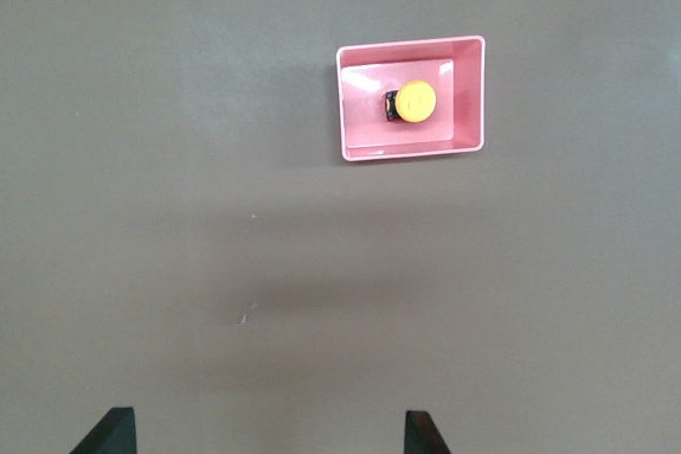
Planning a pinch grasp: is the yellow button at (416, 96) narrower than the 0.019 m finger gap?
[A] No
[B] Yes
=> A
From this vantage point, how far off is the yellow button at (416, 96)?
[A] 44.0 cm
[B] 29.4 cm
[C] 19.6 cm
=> A
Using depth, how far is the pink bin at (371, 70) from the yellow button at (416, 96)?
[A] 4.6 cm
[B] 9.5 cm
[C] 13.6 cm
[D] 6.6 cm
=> B
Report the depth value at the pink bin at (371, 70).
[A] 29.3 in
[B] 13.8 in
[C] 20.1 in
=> C
